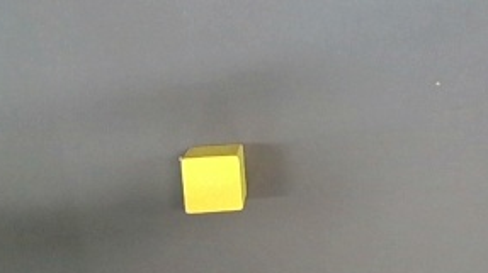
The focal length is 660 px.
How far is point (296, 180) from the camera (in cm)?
61.0
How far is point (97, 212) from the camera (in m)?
0.612
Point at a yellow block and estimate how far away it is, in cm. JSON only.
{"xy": [215, 173], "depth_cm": 56.4}
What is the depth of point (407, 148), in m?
0.607
